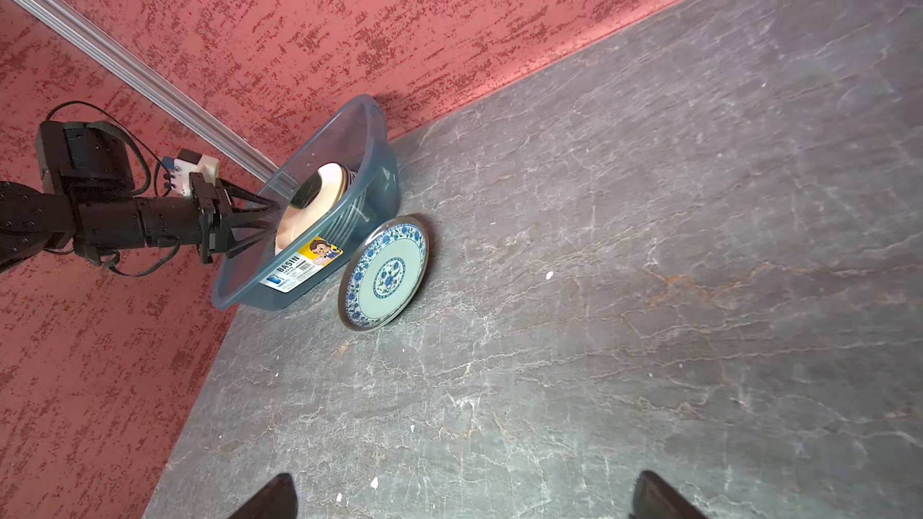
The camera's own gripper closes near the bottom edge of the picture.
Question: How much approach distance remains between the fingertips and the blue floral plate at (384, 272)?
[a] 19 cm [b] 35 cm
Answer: [b] 35 cm

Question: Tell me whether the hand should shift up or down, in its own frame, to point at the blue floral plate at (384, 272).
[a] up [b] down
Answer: [b] down

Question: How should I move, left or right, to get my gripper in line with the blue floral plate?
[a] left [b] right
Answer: [a] left

